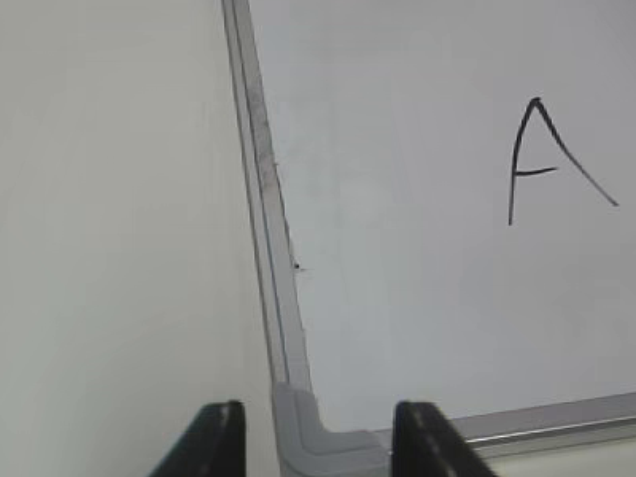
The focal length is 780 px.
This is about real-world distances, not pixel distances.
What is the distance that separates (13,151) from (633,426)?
37.5 centimetres

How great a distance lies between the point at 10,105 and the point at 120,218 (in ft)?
0.427

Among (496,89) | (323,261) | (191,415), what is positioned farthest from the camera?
(496,89)

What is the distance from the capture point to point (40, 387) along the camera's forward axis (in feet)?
1.236

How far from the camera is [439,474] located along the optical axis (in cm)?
9.5

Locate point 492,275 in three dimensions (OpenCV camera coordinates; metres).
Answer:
(0.088, 0.019, 0.401)

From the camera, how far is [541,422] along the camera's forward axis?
0.351 metres

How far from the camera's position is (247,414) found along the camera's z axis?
363mm

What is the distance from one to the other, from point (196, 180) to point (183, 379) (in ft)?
0.424

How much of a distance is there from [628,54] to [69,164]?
34.9 centimetres

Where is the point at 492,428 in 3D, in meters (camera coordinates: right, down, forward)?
(0.077, 0.085, 0.351)

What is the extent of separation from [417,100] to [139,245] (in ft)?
0.623

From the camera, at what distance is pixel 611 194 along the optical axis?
42.9 cm

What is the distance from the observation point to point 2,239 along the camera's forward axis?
43.5 centimetres

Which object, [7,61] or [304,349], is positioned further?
[7,61]

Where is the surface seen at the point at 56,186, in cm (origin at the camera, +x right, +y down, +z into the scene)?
(-15.4, -3.0, 45.7)

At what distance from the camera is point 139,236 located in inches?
16.98

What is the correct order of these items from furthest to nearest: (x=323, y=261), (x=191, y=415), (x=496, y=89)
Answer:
(x=496, y=89)
(x=323, y=261)
(x=191, y=415)

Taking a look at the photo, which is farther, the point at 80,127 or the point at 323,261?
the point at 80,127

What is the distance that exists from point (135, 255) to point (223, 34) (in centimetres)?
19.0

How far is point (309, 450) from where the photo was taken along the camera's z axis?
34.7cm

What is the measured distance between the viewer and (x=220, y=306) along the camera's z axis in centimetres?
40.0
